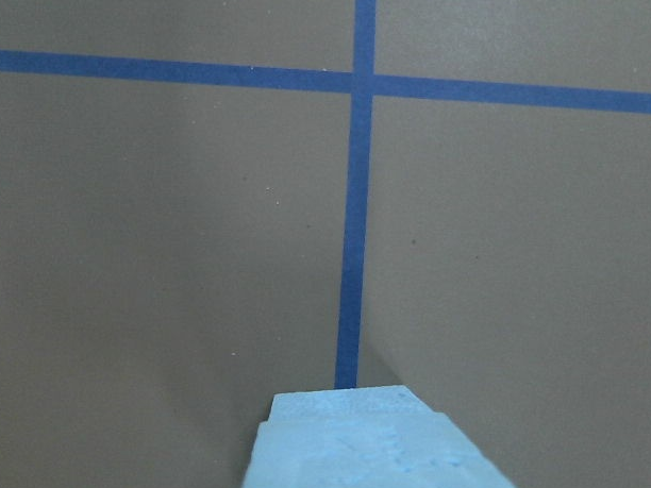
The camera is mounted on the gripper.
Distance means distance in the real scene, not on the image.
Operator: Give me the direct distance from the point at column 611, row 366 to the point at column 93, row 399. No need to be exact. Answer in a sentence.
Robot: The real-world distance between the point at column 611, row 366 and the point at column 93, row 399 is approximately 23 cm.
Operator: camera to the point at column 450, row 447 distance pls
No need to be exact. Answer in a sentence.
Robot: The point at column 450, row 447 is at a depth of 14 cm.
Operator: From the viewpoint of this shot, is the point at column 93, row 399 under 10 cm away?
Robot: no
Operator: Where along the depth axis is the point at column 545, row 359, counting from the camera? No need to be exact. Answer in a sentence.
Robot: The z-distance from the camera to the point at column 545, row 359 is 22 cm.
